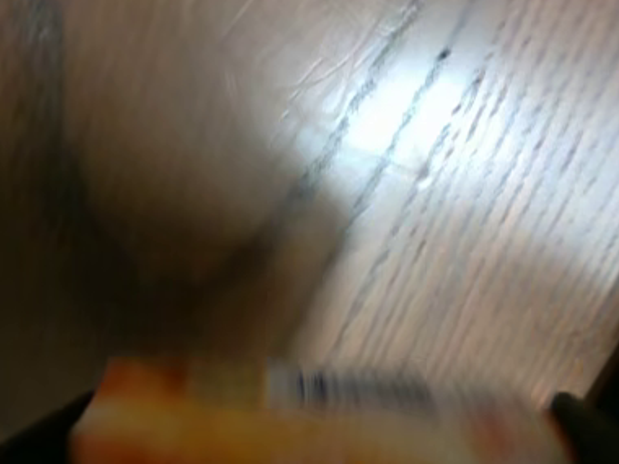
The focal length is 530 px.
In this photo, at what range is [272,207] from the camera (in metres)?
0.12

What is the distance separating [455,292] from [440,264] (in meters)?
0.01

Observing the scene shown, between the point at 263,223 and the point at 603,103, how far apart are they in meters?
0.10

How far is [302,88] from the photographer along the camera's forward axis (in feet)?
0.36

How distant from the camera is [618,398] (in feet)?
0.61

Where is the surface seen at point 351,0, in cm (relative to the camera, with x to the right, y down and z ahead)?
(0.8, -4.6, 10.5)

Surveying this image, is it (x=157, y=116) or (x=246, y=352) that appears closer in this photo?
(x=157, y=116)

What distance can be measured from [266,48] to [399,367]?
0.305 ft

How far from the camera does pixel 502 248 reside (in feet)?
0.48

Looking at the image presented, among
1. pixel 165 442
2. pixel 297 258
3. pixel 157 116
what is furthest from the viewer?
pixel 297 258

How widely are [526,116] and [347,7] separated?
56 mm

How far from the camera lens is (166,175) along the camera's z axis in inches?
4.17

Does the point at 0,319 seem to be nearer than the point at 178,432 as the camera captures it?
No

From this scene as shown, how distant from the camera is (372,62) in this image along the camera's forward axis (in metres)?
0.11

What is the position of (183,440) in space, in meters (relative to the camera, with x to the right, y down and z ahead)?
(-0.016, 0.027, 0.068)

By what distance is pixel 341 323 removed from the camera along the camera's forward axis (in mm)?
135

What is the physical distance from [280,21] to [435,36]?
0.116 feet

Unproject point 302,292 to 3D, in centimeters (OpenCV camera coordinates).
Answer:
(-0.2, 1.4, 12.8)

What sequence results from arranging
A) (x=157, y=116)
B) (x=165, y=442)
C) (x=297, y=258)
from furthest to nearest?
(x=297, y=258) > (x=157, y=116) > (x=165, y=442)

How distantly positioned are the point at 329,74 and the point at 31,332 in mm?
81

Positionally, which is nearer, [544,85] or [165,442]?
[165,442]

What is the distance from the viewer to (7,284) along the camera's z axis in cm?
10.3

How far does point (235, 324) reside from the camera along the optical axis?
0.408 ft
